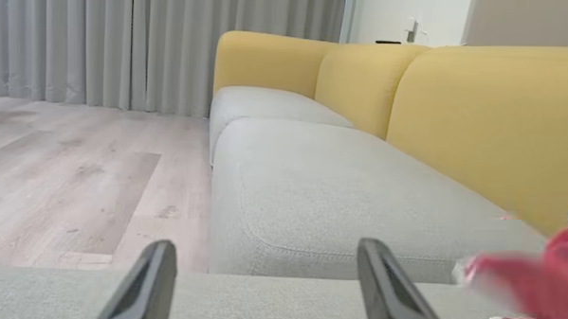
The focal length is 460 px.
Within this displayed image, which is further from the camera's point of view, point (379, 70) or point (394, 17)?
point (394, 17)

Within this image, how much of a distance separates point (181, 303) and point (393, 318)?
1.047 ft

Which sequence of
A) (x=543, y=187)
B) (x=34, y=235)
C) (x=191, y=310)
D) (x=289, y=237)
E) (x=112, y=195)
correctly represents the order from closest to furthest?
(x=191, y=310), (x=289, y=237), (x=543, y=187), (x=34, y=235), (x=112, y=195)

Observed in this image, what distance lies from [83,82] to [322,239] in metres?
3.33

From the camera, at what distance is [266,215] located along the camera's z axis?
0.71m

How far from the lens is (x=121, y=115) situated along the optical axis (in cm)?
333.4

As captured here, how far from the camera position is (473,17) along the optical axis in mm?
1874

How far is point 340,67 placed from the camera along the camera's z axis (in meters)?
2.38

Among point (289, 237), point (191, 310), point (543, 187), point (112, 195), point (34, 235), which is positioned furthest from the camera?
point (112, 195)

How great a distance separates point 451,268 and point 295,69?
230.8 centimetres

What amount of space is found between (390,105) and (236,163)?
88.2 centimetres

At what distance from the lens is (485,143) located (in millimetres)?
1109

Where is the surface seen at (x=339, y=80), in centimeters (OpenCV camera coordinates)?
(27.5, -38.3, 237.2)

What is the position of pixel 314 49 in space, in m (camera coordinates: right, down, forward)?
(0.177, -0.643, 2.849)

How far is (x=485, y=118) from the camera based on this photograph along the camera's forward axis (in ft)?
3.73

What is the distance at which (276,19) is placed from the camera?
3656 millimetres

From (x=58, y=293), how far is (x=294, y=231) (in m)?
0.36

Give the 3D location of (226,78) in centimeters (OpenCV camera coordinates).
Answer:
(-35.3, -49.0, 289.1)

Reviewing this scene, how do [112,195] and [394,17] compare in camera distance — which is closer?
[112,195]

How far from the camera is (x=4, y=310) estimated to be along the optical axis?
1.079 ft

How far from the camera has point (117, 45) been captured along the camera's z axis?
3.50m

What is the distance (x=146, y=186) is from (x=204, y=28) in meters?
2.04

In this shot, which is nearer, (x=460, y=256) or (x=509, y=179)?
(x=460, y=256)
